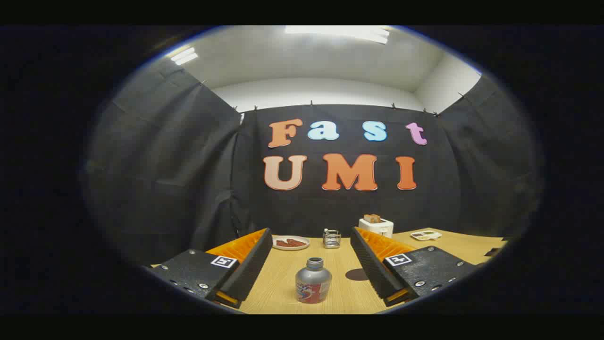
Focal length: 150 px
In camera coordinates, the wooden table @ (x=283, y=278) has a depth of 35.7 centimeters.
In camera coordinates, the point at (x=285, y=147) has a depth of 103.2 centimeters.
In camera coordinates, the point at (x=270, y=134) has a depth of 107.9 centimeters.
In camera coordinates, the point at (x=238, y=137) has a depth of 109.0 centimeters.
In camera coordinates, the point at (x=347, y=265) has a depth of 45.3 centimeters.
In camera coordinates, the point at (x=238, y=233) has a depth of 95.9 centimeters.
